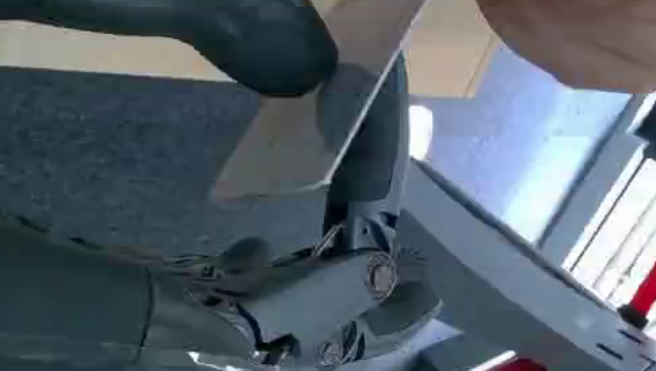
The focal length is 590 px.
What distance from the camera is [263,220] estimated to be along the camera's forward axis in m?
1.75

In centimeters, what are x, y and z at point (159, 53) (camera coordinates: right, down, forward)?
(-11.2, -8.8, 38.5)

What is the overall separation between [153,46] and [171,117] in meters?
0.99

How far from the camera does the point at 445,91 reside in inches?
23.53

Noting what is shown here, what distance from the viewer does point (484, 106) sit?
212.6 cm

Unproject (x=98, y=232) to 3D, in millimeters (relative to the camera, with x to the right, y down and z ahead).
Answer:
(-540, 108, 1398)

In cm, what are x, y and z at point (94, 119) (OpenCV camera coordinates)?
(-48.6, -13.8, 121.8)

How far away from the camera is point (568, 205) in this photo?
3186 mm

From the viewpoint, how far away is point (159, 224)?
4.926 feet

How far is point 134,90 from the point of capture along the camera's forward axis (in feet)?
4.06

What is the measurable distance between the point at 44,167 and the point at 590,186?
108.28 inches

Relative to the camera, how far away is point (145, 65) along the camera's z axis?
387 millimetres

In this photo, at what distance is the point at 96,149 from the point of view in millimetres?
1267

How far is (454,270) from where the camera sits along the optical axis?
122.6cm
